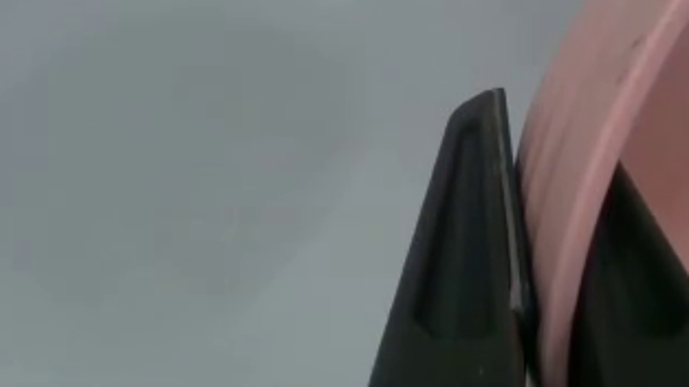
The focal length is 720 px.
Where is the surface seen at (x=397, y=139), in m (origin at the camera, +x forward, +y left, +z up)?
(0.349, -0.026, 0.026)

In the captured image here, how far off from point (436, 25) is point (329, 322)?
0.668 feet

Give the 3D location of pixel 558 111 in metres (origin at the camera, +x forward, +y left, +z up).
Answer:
(0.090, -0.028, 0.011)

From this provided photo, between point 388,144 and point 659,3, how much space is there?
10.88 inches

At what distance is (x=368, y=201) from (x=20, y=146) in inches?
6.35

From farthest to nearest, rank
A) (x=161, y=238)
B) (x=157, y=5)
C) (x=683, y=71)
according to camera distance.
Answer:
(x=161, y=238) > (x=157, y=5) > (x=683, y=71)

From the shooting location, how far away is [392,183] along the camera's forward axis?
0.372 meters

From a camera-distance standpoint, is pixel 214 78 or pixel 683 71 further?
pixel 214 78

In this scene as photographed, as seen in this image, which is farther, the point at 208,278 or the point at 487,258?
the point at 208,278

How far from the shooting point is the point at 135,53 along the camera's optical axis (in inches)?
10.28

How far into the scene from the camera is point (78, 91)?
0.865 ft

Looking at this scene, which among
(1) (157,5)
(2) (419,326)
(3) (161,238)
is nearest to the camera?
(2) (419,326)

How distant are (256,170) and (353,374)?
22.4 cm

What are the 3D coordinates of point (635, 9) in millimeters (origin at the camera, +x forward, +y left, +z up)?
(79, -34, 22)

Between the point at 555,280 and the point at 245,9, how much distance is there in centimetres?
21.2

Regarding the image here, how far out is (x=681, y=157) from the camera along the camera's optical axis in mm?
130

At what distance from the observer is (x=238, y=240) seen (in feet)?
1.156

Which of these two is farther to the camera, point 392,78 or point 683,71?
point 392,78

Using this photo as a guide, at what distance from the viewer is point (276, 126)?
0.312m

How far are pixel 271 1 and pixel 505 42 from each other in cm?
12.2

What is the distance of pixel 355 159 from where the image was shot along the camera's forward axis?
0.347m

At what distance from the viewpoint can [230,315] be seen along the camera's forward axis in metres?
0.391

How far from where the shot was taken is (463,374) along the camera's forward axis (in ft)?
0.234
